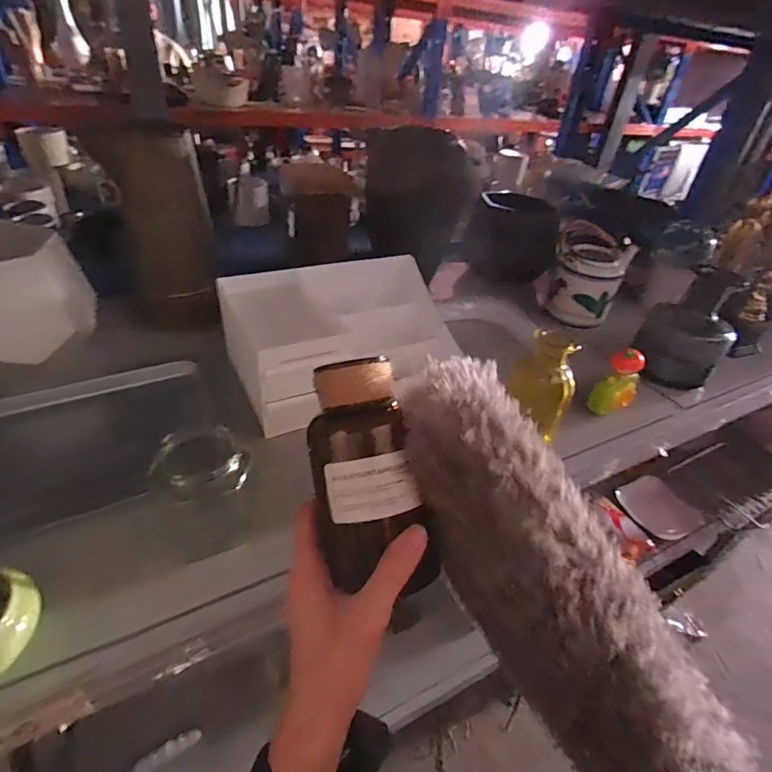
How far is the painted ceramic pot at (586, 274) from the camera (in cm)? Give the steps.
Edge pixels: (604, 230), (559, 323)
Actual size ≈ 18.5 cm
Size in the image = √((604 − 559)² + (323 − 230)²) = 103 px
Focal length ≈ 470 px
Depth = focal length × actual size / size in the image = 470 × 18.5 / 103 = 84.4 cm
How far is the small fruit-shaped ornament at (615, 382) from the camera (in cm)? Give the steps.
Edge pixels: (638, 350), (596, 416)
Actual size ≈ 10.6 cm
Size in the image = √((638 − 596)² + (416 − 350)²) = 78 px
Depth = focal length × actual size / size in the image = 470 × 10.6 / 78 = 63.9 cm
